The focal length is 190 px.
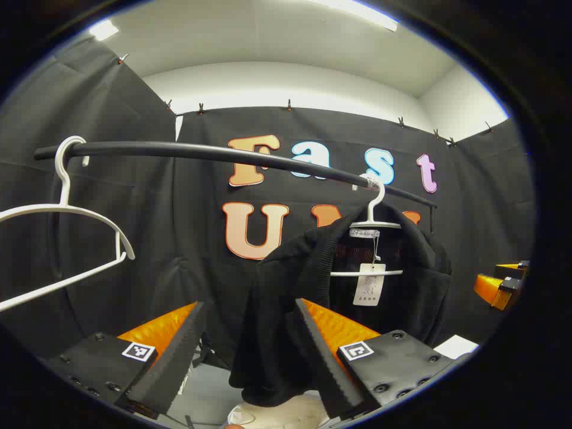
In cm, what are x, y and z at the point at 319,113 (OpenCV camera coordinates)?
(24.1, -72.3, 104.9)

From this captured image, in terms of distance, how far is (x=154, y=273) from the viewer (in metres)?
0.718

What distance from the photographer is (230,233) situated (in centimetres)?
92.1

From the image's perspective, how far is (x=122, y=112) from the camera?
556 mm

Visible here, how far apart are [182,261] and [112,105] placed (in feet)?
3.410

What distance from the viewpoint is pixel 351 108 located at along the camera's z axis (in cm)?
112.0

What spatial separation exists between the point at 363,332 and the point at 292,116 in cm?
123.3

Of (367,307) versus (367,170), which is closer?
(367,307)

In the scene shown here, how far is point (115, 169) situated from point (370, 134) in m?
1.393

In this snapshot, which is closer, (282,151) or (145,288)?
(145,288)

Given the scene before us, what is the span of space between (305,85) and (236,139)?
79.2 centimetres

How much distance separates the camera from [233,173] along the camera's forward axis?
963 millimetres

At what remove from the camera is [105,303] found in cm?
42.9

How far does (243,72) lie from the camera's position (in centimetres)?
112.2

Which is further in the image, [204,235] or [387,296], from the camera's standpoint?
[204,235]

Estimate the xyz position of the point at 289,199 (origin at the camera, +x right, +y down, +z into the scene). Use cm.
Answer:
(1.8, -8.5, 94.1)

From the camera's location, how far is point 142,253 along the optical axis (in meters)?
0.684

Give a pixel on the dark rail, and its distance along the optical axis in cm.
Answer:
[227,156], 19.8 cm

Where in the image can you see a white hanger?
(374,223)
